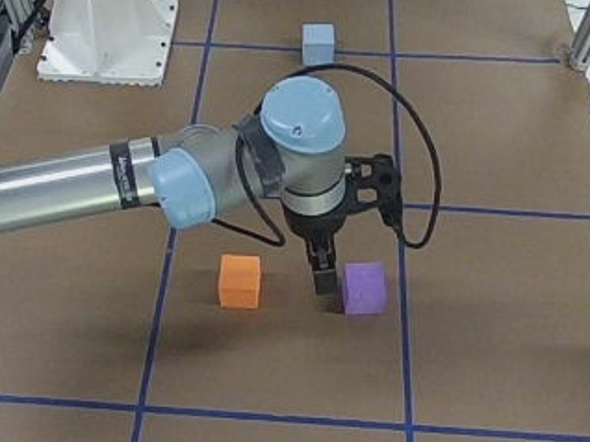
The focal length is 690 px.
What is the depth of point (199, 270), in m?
1.153
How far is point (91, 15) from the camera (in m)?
1.348
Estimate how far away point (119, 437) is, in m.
0.997
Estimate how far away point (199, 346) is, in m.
1.076
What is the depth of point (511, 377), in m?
1.049
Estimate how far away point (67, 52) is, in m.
1.438
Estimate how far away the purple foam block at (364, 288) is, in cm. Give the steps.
Actual span: about 8.5 cm
Endpoints: (364, 262), (364, 314)
Apparent span = 314 - 262 = 52 px
Depth = focal length * actual span / apparent span = 690 * 8.5 / 52 = 112.8 cm
